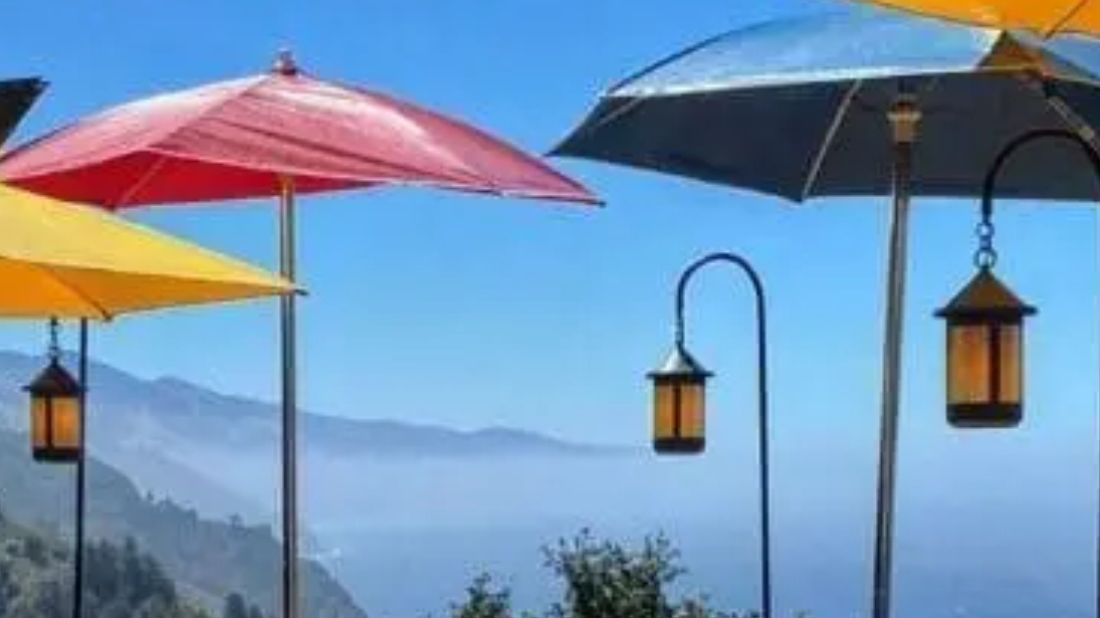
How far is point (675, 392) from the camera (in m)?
7.000
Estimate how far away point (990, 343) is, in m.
4.602
